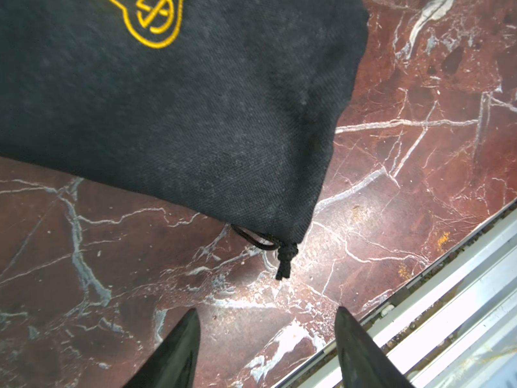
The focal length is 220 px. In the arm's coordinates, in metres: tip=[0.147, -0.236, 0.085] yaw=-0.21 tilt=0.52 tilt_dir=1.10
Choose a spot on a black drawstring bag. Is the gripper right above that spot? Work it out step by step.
Black drawstring bag: pixel (182, 101)
Spot straight below the gripper: (252, 264)
Error right in the picture ≈ -0.044 m
Error up in the picture ≈ 0.100 m
Picture right, in the arm's axes = (cos(yaw), sin(yaw)) = (cos(-0.21), sin(-0.21)) = (0.978, -0.208)
Picture up, in the arm's axes = (-sin(yaw), cos(yaw)) = (0.208, 0.978)
Move = error right × picture right + error up × picture up = -0.044 × (0.978, -0.208) + 0.100 × (0.208, 0.978) = (-0.022, 0.107) m
Goal = tip + move = (0.147, -0.236) + (-0.022, 0.107) = (0.125, -0.129) m
Length of the move = √((-0.022)² + 0.107²) = 0.109 m
Lined up (within 0.02 m)? 0.109 ≥ 0.02, so no
